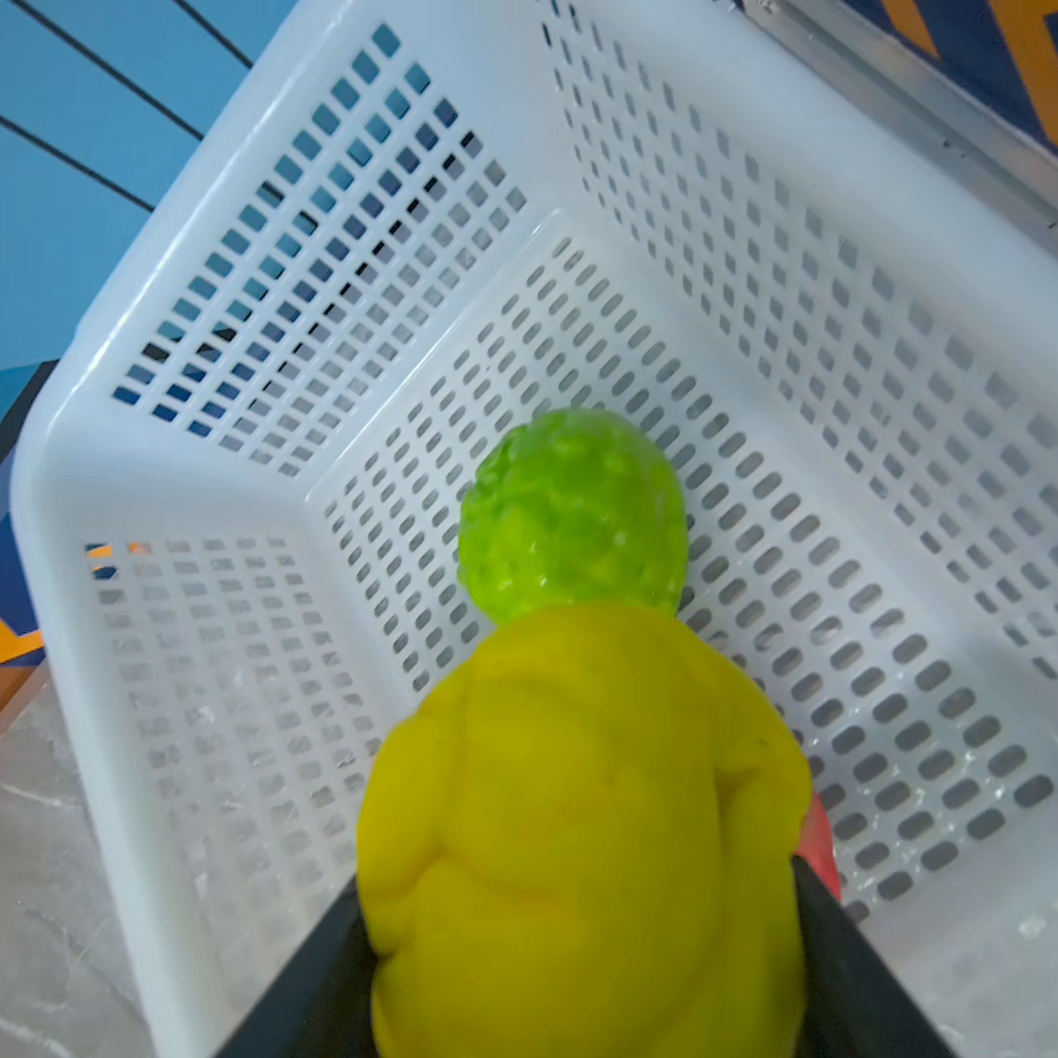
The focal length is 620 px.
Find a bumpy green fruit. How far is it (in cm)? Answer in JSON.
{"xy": [574, 508], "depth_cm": 17.1}
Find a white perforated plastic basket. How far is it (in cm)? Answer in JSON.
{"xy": [46, 460], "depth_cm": 23.4}
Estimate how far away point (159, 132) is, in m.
0.255
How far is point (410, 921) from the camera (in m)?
0.071
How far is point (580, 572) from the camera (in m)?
0.173
